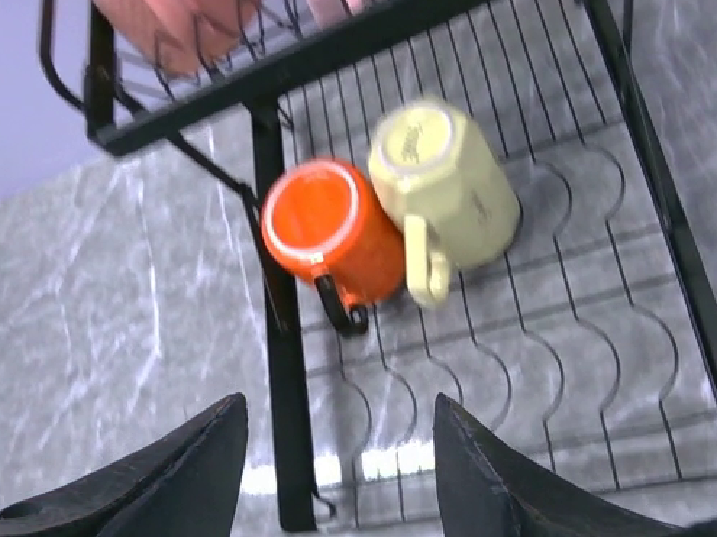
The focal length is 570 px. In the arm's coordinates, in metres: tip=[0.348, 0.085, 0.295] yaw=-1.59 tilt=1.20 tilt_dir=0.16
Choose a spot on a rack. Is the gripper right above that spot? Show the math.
Rack: pixel (583, 346)
Spot straight below the gripper: (526, 471)
Offset right in the picture ~ 0.045 m
Offset up in the picture ~ 0.084 m
Picture right, in the arm's axes = (cos(yaw), sin(yaw)) = (cos(-1.59), sin(-1.59)) = (-0.019, -1.000)
Picture up, in the arm's axes = (-sin(yaw), cos(yaw)) = (1.000, -0.019)
Move = offset right * picture right + offset up * picture up = 0.045 * (-0.019, -1.000) + 0.084 * (1.000, -0.019) = (0.083, -0.047) m
Goal = tip + move = (0.348, 0.085) + (0.083, -0.047) = (0.431, 0.038) m
Distance to move = sqrt(0.083**2 + (-0.047)**2) = 0.095 m
Lined up (within 0.02 m)? 0.095 >= 0.02, so no
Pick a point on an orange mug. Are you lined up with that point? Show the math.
Orange mug: pixel (328, 233)
Spot straight below the gripper: (526, 471)
Offset right in the picture ~ -0.096 m
Offset up in the picture ~ 0.149 m
Picture right, in the arm's axes = (cos(yaw), sin(yaw)) = (cos(-1.59), sin(-1.59)) = (-0.019, -1.000)
Picture up, in the arm's axes = (-sin(yaw), cos(yaw)) = (1.000, -0.019)
Move = offset right * picture right + offset up * picture up = -0.096 * (-0.019, -1.000) + 0.149 * (1.000, -0.019) = (0.151, 0.093) m
Goal = tip + move = (0.348, 0.085) + (0.151, 0.093) = (0.499, 0.178) m
Distance to move = sqrt(0.151**2 + 0.093**2) = 0.177 m
Lined up (within 0.02 m)? 0.177 >= 0.02, so no
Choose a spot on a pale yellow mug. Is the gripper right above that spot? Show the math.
Pale yellow mug: pixel (441, 184)
Spot straight below the gripper: (526, 471)
Offset right in the picture ~ -0.014 m
Offset up in the picture ~ 0.156 m
Picture right, in the arm's axes = (cos(yaw), sin(yaw)) = (cos(-1.59), sin(-1.59)) = (-0.019, -1.000)
Picture up, in the arm's axes = (-sin(yaw), cos(yaw)) = (1.000, -0.019)
Move = offset right * picture right + offset up * picture up = -0.014 * (-0.019, -1.000) + 0.156 * (1.000, -0.019) = (0.156, 0.011) m
Goal = tip + move = (0.348, 0.085) + (0.156, 0.011) = (0.504, 0.096) m
Distance to move = sqrt(0.156**2 + 0.011**2) = 0.156 m
Lined up (within 0.02 m)? 0.156 >= 0.02, so no
